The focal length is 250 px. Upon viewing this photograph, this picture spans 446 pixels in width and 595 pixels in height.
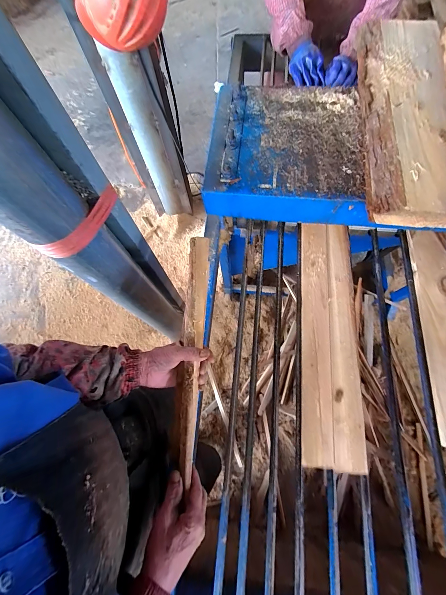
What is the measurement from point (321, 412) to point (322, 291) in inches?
9.12

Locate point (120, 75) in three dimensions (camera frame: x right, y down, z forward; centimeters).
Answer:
(-35.0, -76.4, 81.9)

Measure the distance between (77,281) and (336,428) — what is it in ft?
5.210

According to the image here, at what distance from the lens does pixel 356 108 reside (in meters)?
0.512

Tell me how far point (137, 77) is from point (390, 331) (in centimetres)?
160.2

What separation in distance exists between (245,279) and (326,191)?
238 mm

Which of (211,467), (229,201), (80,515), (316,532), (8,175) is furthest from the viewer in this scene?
(316,532)

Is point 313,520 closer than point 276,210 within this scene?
No

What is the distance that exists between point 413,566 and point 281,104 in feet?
2.834

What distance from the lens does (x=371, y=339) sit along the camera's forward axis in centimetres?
127.6

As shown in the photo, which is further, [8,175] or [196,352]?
[196,352]

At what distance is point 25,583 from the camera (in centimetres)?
17.6

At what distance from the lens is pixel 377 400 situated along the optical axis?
111.8 centimetres

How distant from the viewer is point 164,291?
0.923 m

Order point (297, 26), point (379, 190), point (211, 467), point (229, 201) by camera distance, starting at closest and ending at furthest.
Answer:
point (379, 190) < point (229, 201) < point (297, 26) < point (211, 467)

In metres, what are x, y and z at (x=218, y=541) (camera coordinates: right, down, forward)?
(-0.007, 0.396, 0.436)

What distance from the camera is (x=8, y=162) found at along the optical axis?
0.899ft

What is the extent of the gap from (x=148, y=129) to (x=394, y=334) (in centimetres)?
156.0

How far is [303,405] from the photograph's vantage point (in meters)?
0.476

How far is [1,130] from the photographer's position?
25.9cm

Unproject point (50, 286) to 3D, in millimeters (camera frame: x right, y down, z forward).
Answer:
(-1085, -74, 1585)

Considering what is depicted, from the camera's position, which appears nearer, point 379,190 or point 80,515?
point 80,515

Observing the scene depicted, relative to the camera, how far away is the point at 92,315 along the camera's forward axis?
149.8cm
